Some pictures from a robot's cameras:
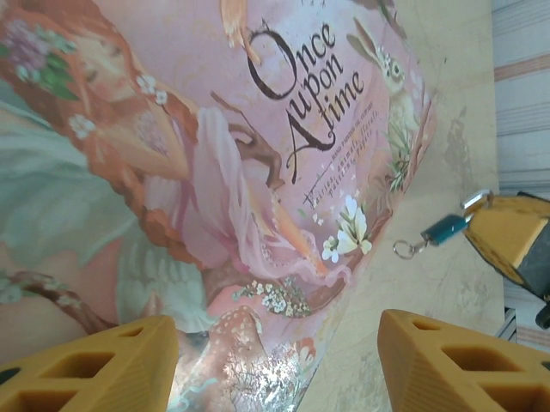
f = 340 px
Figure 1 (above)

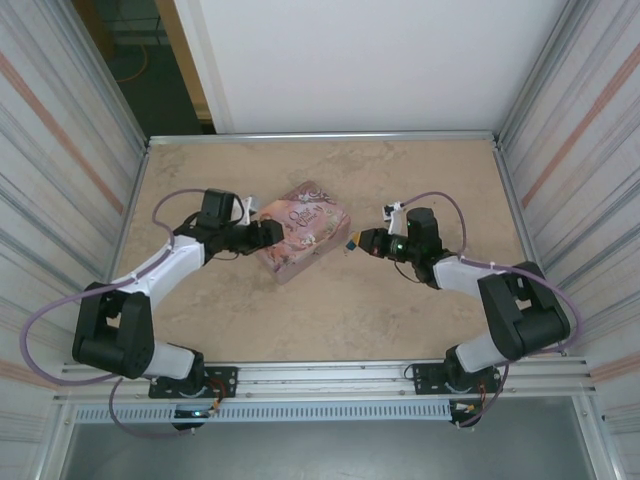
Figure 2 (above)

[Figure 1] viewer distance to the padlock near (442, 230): 23 cm
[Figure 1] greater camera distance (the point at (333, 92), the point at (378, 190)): the point at (378, 190)
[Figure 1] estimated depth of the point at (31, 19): 8 cm
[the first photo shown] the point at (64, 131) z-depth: 9 cm
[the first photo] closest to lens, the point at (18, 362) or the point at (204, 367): the point at (18, 362)
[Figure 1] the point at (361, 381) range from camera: 32 cm
